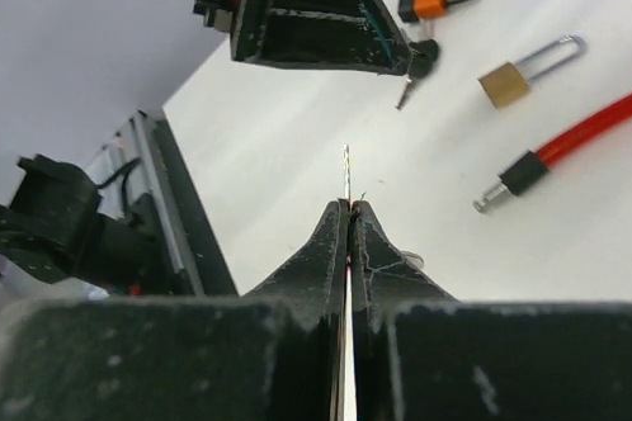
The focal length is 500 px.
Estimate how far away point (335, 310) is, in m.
0.072
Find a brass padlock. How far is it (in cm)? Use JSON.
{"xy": [506, 83], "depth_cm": 34.4}
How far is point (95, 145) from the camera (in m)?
0.738
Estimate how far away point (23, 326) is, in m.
0.034
